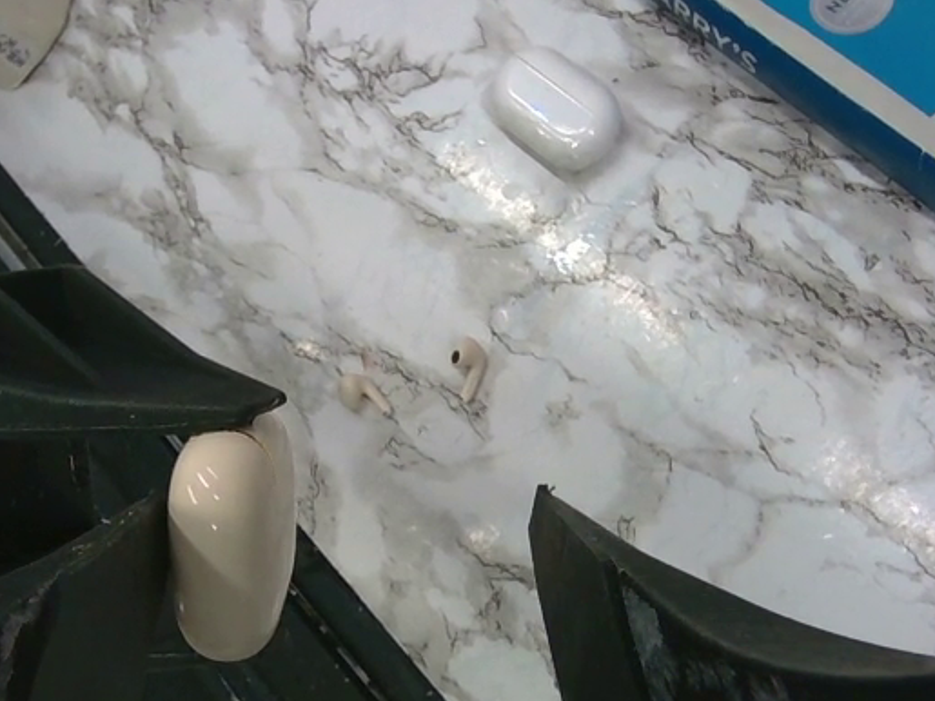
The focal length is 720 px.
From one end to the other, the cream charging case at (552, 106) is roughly 6.5 cm.
